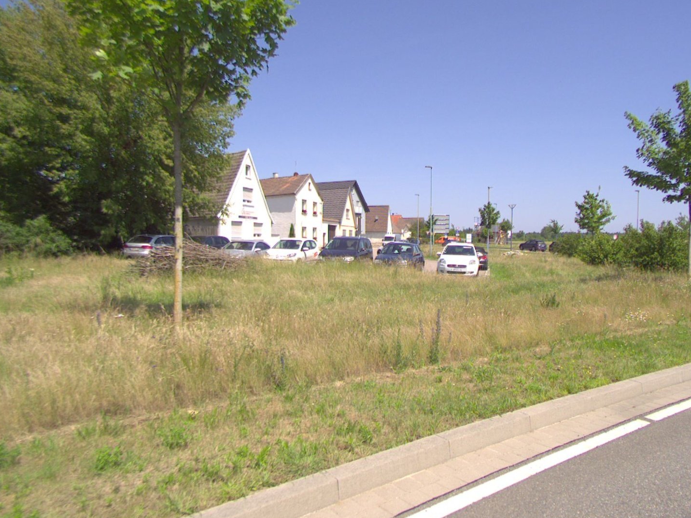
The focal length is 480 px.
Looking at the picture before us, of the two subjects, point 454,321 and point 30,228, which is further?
point 30,228

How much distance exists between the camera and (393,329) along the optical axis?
6.77 meters

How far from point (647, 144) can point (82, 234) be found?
24.5m

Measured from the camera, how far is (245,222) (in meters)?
38.2

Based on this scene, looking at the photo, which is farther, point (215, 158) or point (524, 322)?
point (215, 158)

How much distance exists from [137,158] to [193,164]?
373 cm

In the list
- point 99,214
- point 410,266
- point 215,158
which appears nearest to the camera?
point 410,266

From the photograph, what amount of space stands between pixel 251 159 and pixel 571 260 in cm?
2491

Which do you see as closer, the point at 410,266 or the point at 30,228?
the point at 410,266

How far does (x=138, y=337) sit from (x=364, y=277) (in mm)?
9194

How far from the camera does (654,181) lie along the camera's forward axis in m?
15.2

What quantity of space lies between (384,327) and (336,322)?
3.17 ft

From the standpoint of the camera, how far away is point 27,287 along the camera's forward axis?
1217 cm

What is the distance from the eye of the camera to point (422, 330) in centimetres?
683

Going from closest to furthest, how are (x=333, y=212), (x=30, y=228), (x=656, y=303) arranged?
(x=656, y=303) < (x=30, y=228) < (x=333, y=212)

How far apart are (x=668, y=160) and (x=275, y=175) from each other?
147 feet

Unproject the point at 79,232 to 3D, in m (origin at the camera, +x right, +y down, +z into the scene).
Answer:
(-12.54, -1.20, 23.30)

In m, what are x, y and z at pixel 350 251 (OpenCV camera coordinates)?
(0.25, -0.29, 20.26)

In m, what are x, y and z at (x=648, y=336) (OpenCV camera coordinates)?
(4.92, 1.22, 7.55)

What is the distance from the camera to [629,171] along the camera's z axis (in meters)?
15.7

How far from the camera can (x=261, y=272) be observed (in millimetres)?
14017

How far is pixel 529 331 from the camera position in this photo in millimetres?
7376

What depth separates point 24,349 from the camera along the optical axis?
4.80 meters
